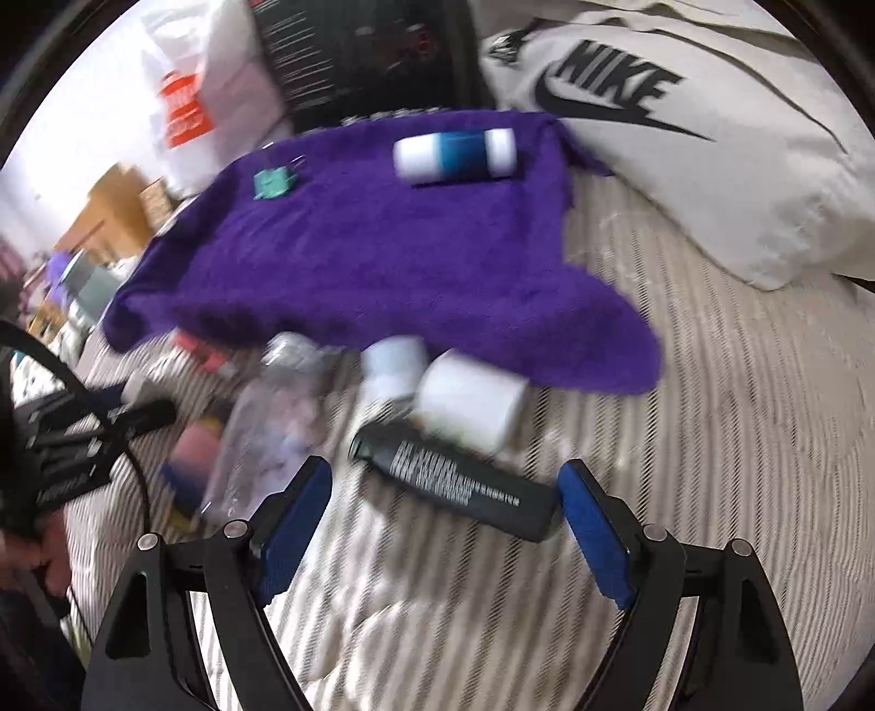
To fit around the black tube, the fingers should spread 23 millimeters.
